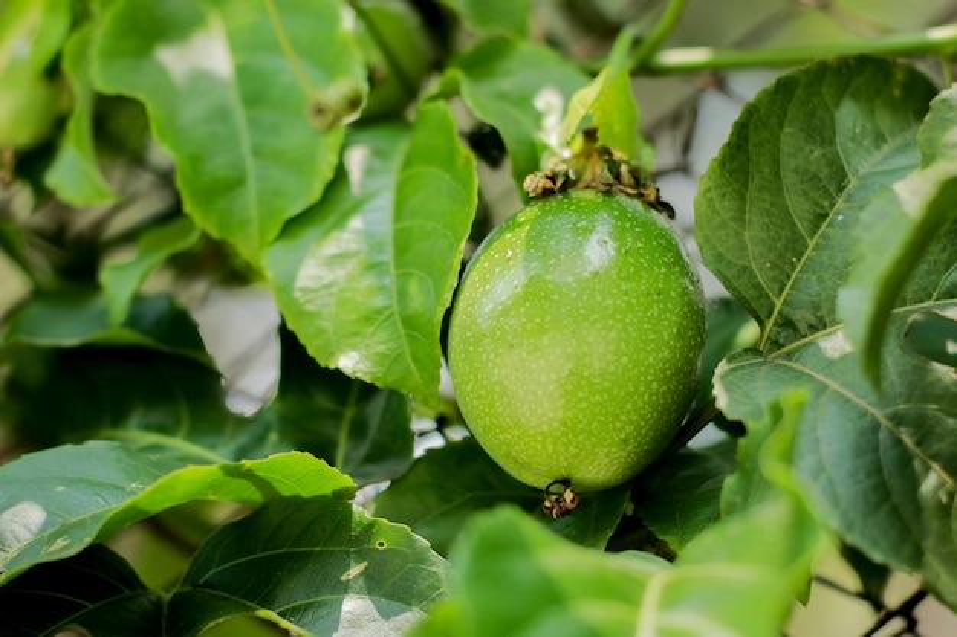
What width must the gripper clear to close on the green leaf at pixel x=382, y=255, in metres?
0.041
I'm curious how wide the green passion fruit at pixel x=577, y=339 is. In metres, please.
0.052
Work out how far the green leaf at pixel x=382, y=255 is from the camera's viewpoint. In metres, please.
0.328
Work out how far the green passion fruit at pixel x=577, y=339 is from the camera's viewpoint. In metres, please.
0.280
